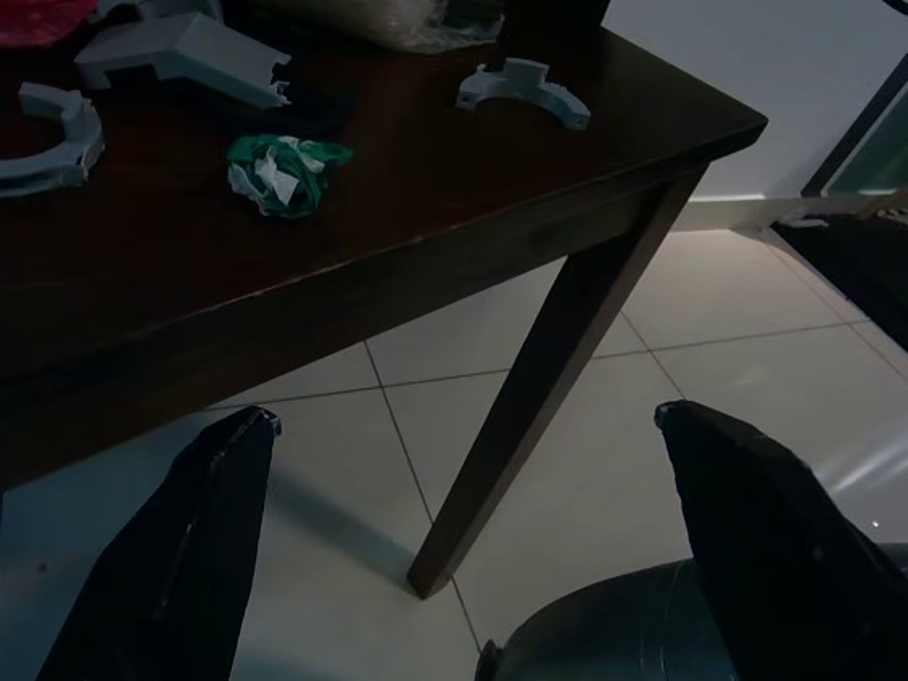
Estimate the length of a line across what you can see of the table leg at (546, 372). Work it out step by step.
Physical size ≈ 5.4 cm
Opposite edges: (517, 354), (570, 387)
Size in the image = √((570 - 517)² + (387 - 354)²) = 62 px
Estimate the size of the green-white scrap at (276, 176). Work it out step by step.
Physical size ≈ 3.9 cm
Opposite edges: (226, 167), (327, 185)
Size in the image = √((327 - 226)² + (185 - 167)²) = 103 px
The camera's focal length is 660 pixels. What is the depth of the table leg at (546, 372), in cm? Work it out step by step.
Depth = focal length × physical size / size in the image = 660 × 5.4 / 62 = 57.5 cm
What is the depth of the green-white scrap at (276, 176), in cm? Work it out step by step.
Depth = focal length × physical size / size in the image = 660 × 3.9 / 103 = 25.0 cm
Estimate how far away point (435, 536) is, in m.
0.765
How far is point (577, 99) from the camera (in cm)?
39.2
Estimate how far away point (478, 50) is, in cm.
41.0
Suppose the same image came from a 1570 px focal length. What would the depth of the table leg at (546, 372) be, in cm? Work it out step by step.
Depth = focal length × physical size / size in the image = 1570 × 5.4 / 62 = 136.7 cm
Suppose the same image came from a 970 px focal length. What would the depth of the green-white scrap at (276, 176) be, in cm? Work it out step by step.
Depth = focal length × physical size / size in the image = 970 × 3.9 / 103 = 36.7 cm
